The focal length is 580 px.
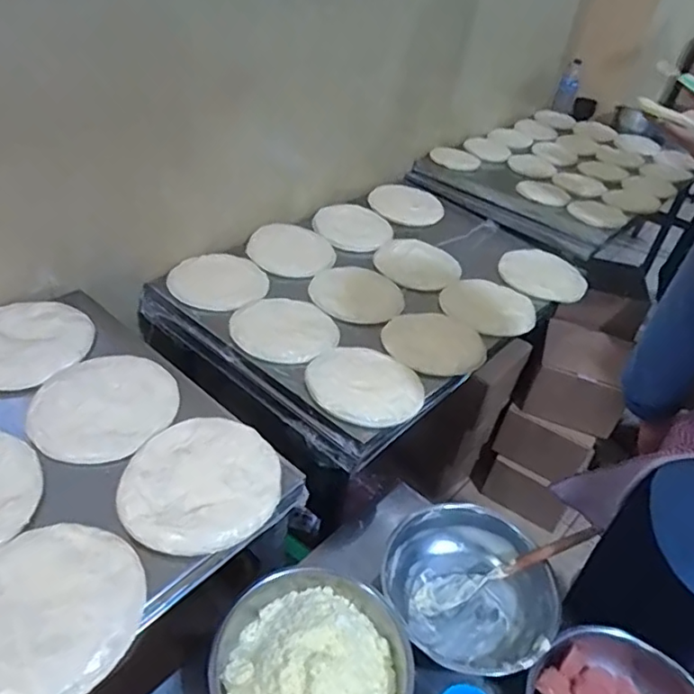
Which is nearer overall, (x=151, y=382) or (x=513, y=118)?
(x=151, y=382)

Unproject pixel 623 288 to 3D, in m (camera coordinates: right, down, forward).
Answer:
(0.751, -0.159, 1.604)

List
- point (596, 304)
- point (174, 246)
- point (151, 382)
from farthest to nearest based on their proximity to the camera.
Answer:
point (596, 304) → point (174, 246) → point (151, 382)

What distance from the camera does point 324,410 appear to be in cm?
97.8

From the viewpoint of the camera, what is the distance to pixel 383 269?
139.5 centimetres

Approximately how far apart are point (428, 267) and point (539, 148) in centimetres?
94.3

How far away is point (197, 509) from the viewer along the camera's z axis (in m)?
0.741

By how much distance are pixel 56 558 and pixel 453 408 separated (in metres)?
1.004

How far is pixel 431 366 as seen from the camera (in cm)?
107.6

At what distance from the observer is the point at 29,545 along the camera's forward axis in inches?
27.27

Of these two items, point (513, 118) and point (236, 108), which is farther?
point (513, 118)

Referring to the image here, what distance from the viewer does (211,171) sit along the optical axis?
134.0 centimetres

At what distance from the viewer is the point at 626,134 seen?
2.224 meters

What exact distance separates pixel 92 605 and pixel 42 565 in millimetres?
88

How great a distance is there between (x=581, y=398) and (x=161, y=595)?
124.4 centimetres

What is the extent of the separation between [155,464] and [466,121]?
161.1 centimetres

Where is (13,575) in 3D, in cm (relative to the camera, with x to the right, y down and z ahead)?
(-38.7, 26.5, 65.9)

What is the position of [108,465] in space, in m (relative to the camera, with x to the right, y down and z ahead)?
(-0.332, 0.165, 0.797)

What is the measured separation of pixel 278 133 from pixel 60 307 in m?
0.677

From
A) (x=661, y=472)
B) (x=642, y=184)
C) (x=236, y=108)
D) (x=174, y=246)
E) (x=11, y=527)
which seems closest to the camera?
(x=11, y=527)

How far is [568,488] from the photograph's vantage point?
1.073 m

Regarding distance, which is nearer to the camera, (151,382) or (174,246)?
(151,382)

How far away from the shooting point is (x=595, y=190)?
5.765 ft
